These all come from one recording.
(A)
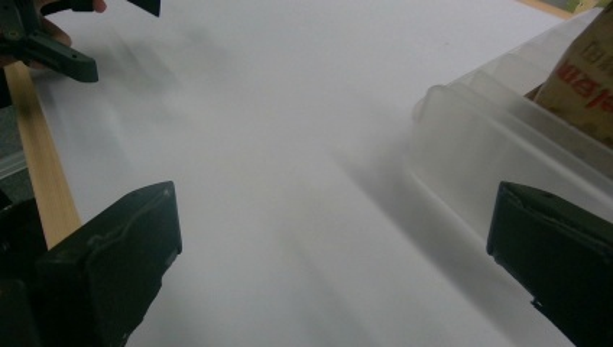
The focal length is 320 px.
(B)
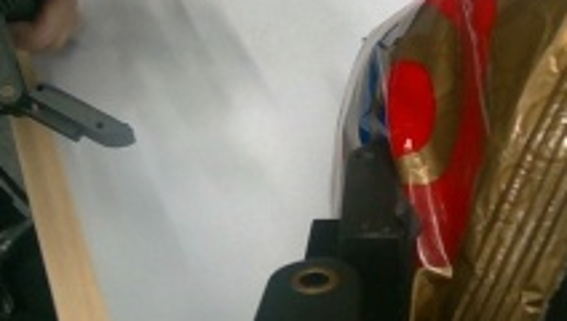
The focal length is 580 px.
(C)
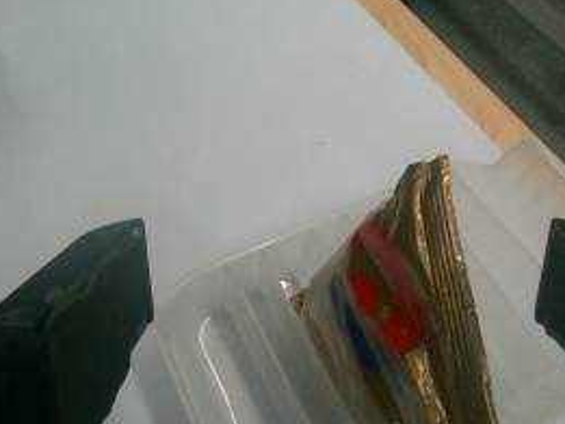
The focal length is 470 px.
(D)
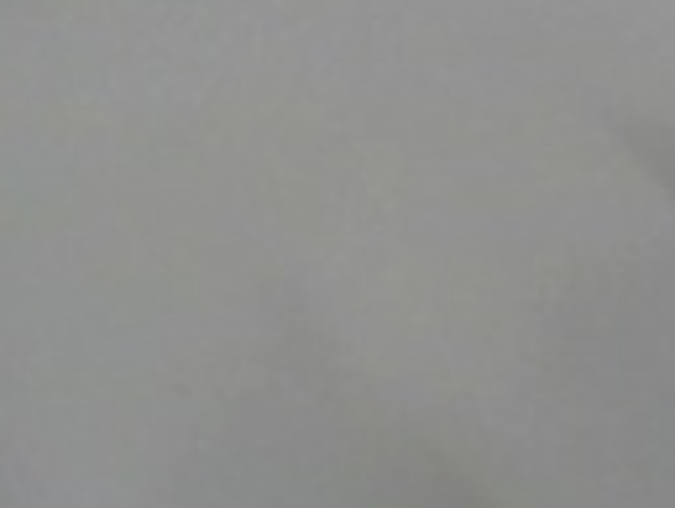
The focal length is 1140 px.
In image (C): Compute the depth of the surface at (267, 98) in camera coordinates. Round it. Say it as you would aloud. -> Thirty-nine centimetres
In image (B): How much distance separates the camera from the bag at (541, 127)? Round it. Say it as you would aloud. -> Six centimetres
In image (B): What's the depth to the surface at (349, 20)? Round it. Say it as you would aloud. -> Thirty-two centimetres
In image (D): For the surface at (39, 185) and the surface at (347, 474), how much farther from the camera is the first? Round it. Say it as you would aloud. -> Four centimetres
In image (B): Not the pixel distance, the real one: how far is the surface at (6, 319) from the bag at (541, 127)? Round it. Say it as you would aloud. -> Forty-one centimetres
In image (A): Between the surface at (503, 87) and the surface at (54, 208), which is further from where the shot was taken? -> The surface at (54, 208)
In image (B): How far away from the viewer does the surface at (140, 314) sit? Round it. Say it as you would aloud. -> Twenty-eight centimetres
